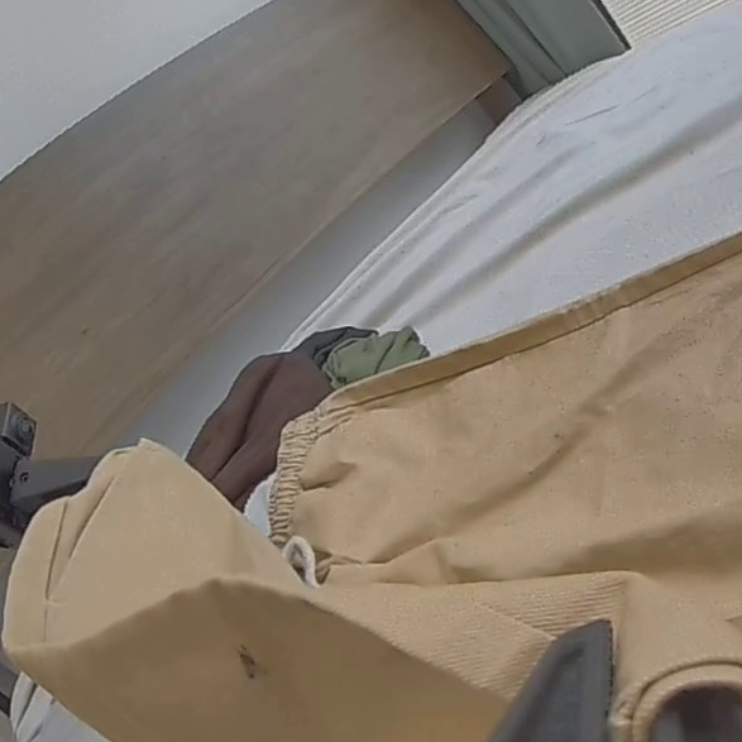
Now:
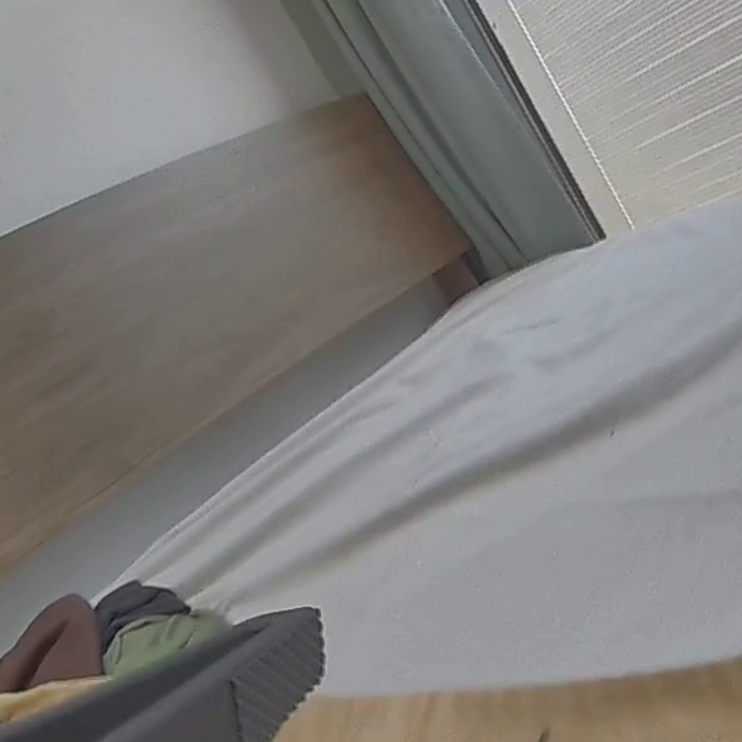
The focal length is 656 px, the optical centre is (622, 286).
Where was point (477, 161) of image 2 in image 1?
out of view
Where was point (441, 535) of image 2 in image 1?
[579, 232]
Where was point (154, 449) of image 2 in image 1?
[272, 263]
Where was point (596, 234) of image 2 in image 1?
[623, 44]
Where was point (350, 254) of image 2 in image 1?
[409, 81]
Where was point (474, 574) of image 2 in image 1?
[617, 239]
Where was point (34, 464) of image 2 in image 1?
[172, 290]
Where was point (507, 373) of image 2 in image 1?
[585, 143]
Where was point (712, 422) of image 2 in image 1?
out of view
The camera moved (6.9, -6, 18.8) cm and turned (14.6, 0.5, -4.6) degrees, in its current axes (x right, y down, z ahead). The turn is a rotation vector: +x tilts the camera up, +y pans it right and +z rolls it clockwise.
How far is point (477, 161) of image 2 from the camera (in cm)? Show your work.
In image 1: out of view, so can't triangulate
Estimated depth ≈ 117.7 cm
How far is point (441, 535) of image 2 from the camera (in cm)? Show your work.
In image 1: (579, 232)
Lens distortion: too large to triangulate
Estimated depth ≈ 39.6 cm
